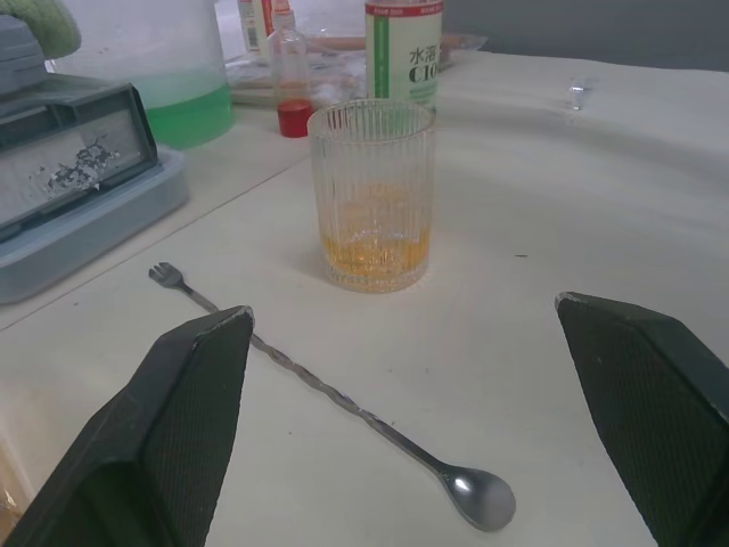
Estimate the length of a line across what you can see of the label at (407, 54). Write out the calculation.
Real size ≈ 6.1 cm
Endpoints: (368, 54), (439, 54)
Apparent size = 439 − 368 = 71 px
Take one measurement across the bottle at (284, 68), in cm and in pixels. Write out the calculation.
Real size ≈ 3.8 cm
Endpoints: (271, 70), (308, 66)
Apparent size = √((308 − 271)² + (70 − 66)²) = 37 px
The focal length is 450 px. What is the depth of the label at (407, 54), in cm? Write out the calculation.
Depth = focal length × real size / apparent size = 450 × 6.1 / 71 = 38.7 cm
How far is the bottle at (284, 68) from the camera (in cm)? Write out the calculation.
Depth = focal length × real size / apparent size = 450 × 3.8 / 37 = 46.2 cm
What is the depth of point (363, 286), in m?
0.27
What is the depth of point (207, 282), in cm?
28.8
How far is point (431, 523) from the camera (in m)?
0.16
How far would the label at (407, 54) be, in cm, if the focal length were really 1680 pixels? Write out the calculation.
Depth = focal length × real size / apparent size = 1680 × 6.1 / 71 = 144.3 cm
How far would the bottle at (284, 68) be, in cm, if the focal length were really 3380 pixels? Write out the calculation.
Depth = focal length × real size / apparent size = 3380 × 3.8 / 37 = 347.1 cm
